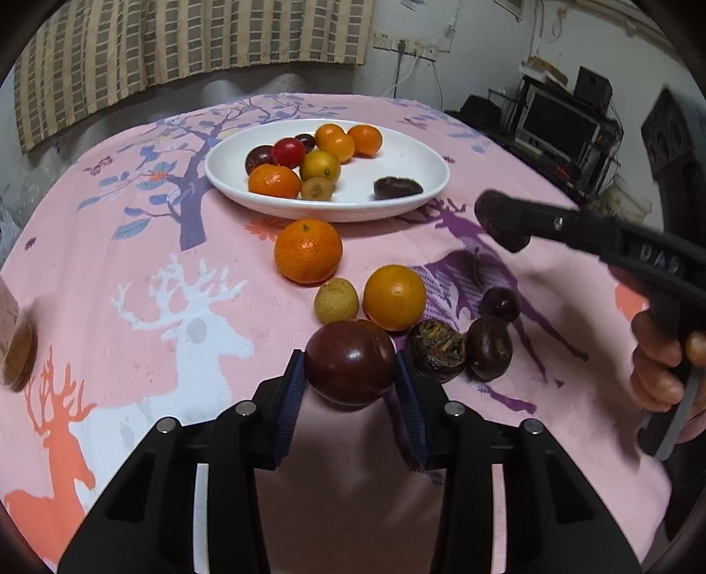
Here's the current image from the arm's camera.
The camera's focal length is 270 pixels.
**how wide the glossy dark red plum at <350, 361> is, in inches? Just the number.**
1.5

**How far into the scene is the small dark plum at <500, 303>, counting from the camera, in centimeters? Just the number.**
15.8

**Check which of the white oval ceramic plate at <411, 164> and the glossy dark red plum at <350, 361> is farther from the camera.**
white oval ceramic plate

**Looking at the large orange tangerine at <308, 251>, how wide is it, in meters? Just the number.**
0.043

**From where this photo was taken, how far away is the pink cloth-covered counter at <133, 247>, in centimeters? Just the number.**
17.6

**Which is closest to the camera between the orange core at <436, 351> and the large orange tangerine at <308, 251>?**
orange core

